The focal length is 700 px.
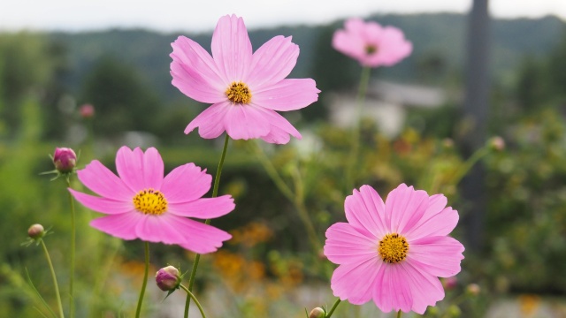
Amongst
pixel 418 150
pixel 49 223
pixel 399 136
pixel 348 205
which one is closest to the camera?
pixel 348 205

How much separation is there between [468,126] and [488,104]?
8.27 ft

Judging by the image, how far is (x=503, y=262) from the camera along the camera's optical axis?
2674mm

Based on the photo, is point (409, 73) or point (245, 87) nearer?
point (245, 87)

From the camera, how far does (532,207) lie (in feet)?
11.7

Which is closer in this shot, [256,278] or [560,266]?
[256,278]

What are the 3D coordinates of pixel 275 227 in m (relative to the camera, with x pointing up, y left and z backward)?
(-0.37, 0.04, -3.80)

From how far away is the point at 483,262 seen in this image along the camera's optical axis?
3324 mm

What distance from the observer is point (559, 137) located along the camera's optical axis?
122 inches

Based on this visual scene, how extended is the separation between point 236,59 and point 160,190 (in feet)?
0.25

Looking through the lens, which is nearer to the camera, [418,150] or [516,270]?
[516,270]

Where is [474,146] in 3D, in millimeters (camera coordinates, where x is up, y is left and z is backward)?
(62, -924, -3393)

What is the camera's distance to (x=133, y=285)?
2.35m

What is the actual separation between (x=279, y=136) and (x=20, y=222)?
193 centimetres

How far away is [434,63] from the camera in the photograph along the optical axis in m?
16.7

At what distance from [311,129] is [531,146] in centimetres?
114

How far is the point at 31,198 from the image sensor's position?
7.28 ft

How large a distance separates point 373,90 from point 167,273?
839 inches

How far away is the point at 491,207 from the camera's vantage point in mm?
3865

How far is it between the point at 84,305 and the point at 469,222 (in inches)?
96.2

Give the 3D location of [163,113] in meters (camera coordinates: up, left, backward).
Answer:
(1.46, 3.84, -22.52)

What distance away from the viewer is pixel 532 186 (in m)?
3.50

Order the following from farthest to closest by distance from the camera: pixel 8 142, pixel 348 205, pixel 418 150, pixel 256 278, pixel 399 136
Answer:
pixel 399 136
pixel 418 150
pixel 8 142
pixel 256 278
pixel 348 205
